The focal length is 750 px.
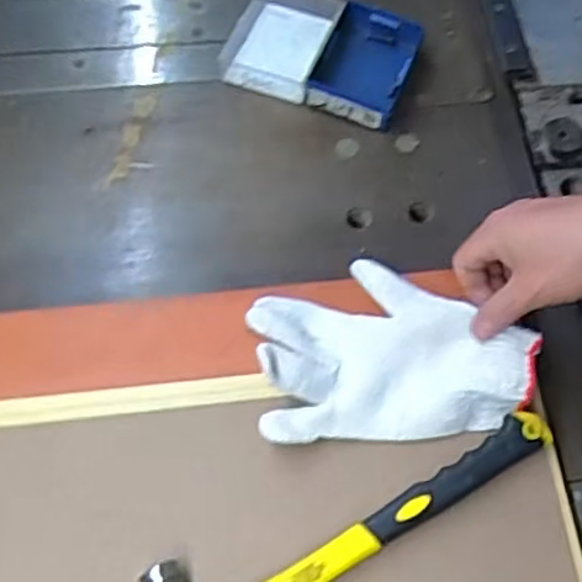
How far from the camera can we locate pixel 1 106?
0.676 meters

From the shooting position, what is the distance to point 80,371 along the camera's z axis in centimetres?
54.4

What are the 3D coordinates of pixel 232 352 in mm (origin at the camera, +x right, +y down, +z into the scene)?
(-41, 44, 547)

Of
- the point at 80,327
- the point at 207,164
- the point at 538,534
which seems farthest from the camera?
the point at 207,164

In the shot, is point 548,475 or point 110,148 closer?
point 548,475

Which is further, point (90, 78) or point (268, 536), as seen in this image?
point (90, 78)

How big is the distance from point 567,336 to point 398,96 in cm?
25.2

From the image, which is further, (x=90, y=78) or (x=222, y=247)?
(x=90, y=78)

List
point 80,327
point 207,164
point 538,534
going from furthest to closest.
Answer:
point 207,164
point 80,327
point 538,534

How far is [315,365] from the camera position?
1.696 feet

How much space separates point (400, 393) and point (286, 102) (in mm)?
291

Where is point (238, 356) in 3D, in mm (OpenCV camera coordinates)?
(-37, 47, 545)

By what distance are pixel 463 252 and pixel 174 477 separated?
25.1 centimetres

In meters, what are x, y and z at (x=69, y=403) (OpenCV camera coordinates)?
(-0.150, 0.077, 0.533)

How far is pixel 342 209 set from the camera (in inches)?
24.17

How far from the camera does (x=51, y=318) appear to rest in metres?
0.565

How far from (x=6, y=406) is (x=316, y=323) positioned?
0.714 feet

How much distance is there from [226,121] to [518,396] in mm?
346

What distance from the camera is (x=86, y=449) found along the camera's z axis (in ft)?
1.715

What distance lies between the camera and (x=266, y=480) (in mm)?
511

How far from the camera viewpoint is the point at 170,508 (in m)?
0.505

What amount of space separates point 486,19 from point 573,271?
35.9 cm

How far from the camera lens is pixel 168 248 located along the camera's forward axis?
0.600 meters
